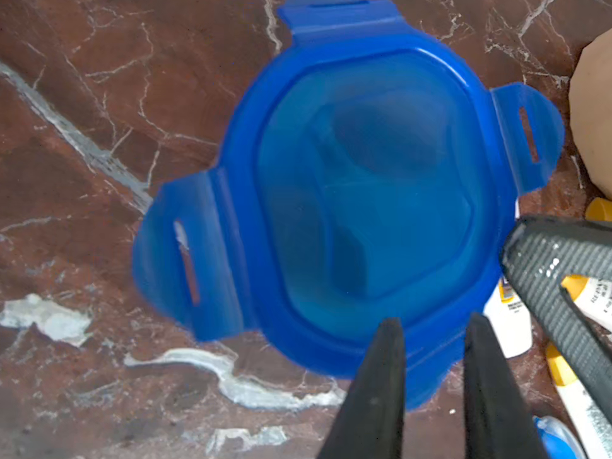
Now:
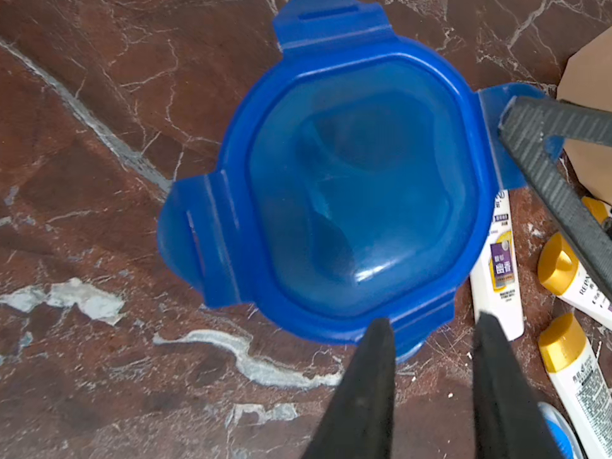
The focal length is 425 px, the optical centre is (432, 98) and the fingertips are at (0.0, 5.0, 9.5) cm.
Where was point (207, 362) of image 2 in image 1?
[186, 384]
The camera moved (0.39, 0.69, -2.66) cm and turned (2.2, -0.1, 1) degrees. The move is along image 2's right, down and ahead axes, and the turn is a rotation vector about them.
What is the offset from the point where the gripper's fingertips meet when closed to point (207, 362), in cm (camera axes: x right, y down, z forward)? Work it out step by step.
Match in image 1: (186, 384)
Lens distortion: small
Corrected for the turn = (186, 384) rotated by (-2.2, 0.1, -1) degrees = (186, 412)
Shift in y = 412 − 362 = 50 px
Pixels from centre = 412 − 98 = 314 px
Depth = (focal length × move down − pixels from centre × move ahead) / shift = (425 × 0.69 − 314 × (-2.66)) / 50 = (293.25 − (-835.24)) / 50 = 1128.49 / 50 = 22.6 cm
Right of the camera ≈ -12.0 cm
Down from the camera ≈ 13.2 cm
From the fingertips = (right, down, depth) − fingertips = (-12.0, 13.2, 22.6) − (0.0, 5.0, 9.5) = (-12.0, 8.2, 13.1) cm
Is that point where the fingertips would close? no
